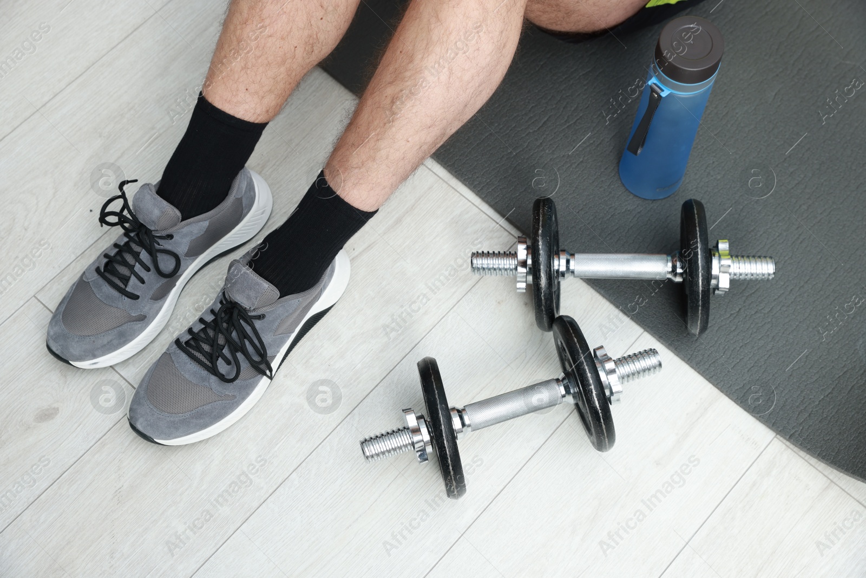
Operator: Between the black sock at (308,239) and the dumbbell at (675,268), how far is it? Roughly is fine.
Robot: 0.39 m
Operator: what depth is the black weight plate at (441,428) at
Roughly is fine.
Robot: 0.87 m
Operator: Distance of the grey sneaker at (148,270) from the lens? Roughly is fine.
Robot: 0.97 m
Operator: Say the depth of the black sock at (308,239). Roughly is fine.
Robot: 0.91 m
